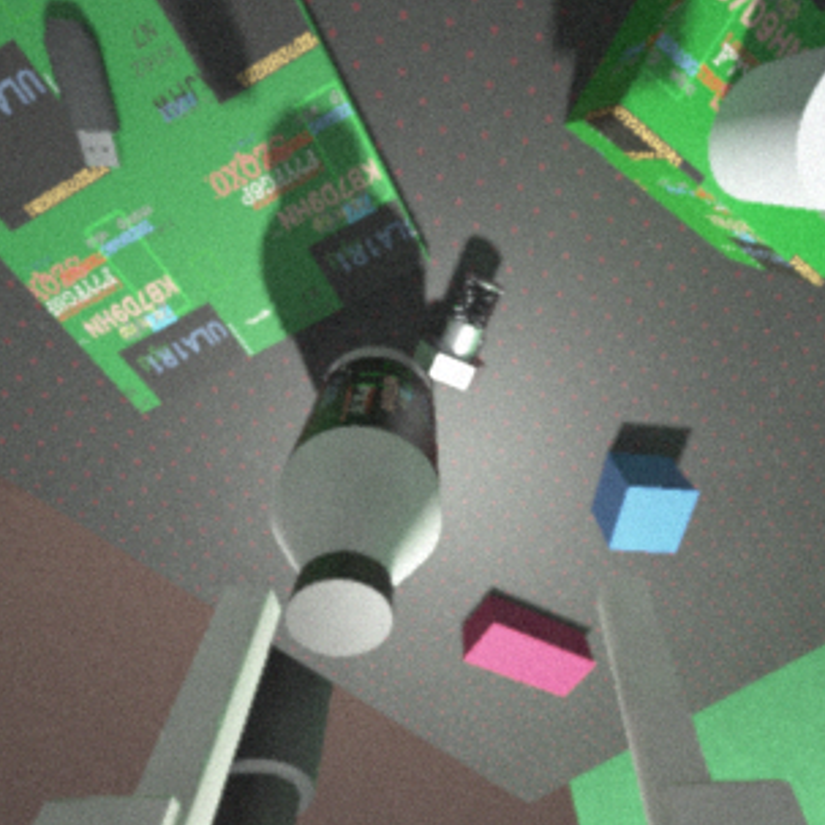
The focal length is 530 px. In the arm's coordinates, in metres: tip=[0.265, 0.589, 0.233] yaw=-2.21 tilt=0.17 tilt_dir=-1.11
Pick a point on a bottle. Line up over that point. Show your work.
Bottle: pixel (358, 499)
Going straight down, the gripper lands at: (430, 370)
Gap right in the picture ≈ -0.025 m
Gap up in the picture ≈ 0.004 m
Picture right, in the arm's axes = (cos(yaw), sin(yaw)) = (cos(-2.21), sin(-2.21)) = (-0.597, -0.803)
Picture up, in the arm's axes = (-sin(yaw), cos(yaw)) = (0.803, -0.597)
Move = gap right × picture right + gap up × picture up = -0.025 × (-0.597, -0.803) + 0.004 × (0.803, -0.597) = (0.018, 0.018) m
Goal = tip + move = (0.265, 0.589) + (0.018, 0.018) = (0.283, 0.607) m
Length of the move = √(0.018² + 0.018²) = 0.025 m
Lined up already (within 0.02 m)? 0.025 ≥ 0.02, so no
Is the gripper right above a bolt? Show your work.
Bolt: pixel (461, 336)
Going straight down, the gripper lands at: (430, 370)
Gap right in the picture ≈ 0.016 m
Gap up in the picture ≈ 0.026 m
Picture right, in the arm's axes = (cos(yaw), sin(yaw)) = (cos(-2.21), sin(-2.21)) = (-0.597, -0.803)
Picture up, in the arm's axes = (-sin(yaw), cos(yaw)) = (0.803, -0.597)
Move = gap right × picture right + gap up × picture up = 0.016 × (-0.597, -0.803) + 0.026 × (0.803, -0.597) = (0.011, -0.028) m
Goal = tip + move = (0.265, 0.589) + (0.011, -0.028) = (0.276, 0.561) m
Length of the move = √(0.011² + (-0.028)²) = 0.030 m
Lined up (within 0.02 m)? 0.030 ≥ 0.02, so no
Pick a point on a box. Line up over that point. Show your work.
Box: pixel (692, 77)
Going straight down, the gripper lands at: (430, 370)
Gap right in the picture ≈ 0.089 m
Gap up in the picture ≈ 0.121 m
Picture right, in the arm's axes = (cos(yaw), sin(yaw)) = (cos(-2.21), sin(-2.21)) = (-0.597, -0.803)
Picture up, in the arm's axes = (-sin(yaw), cos(yaw)) = (0.803, -0.597)
Move = gap right × picture right + gap up × picture up = 0.089 × (-0.597, -0.803) + 0.121 × (0.803, -0.597) = (0.044, -0.144) m
Goal = tip + move = (0.265, 0.589) + (0.044, -0.144) = (0.309, 0.445) m
Length of the move = √(0.044² + (-0.144)²) = 0.151 m
Lined up already (within 0.02 m)? 0.151 ≥ 0.02, so no
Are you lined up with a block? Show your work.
Block: pixel (643, 502)
Going straight down, the gripper lands at: (430, 370)
Gap right in the picture ≈ 0.114 m
Gap up in the picture ≈ -0.066 m
Picture right, in the arm's axes = (cos(yaw), sin(yaw)) = (cos(-2.21), sin(-2.21)) = (-0.597, -0.803)
Picture up, in the arm's axes = (-sin(yaw), cos(yaw)) = (0.803, -0.597)
Move = gap right × picture right + gap up × picture up = 0.114 × (-0.597, -0.803) + (-0.066) × (0.803, -0.597) = (-0.121, -0.052) m
Goal = tip + move = (0.265, 0.589) + (-0.121, -0.052) = (0.144, 0.537) m
Length of the move = √((-0.121)² + (-0.052)²) = 0.132 m
Lined up (within 0.02 m)? 0.132 ≥ 0.02, so no
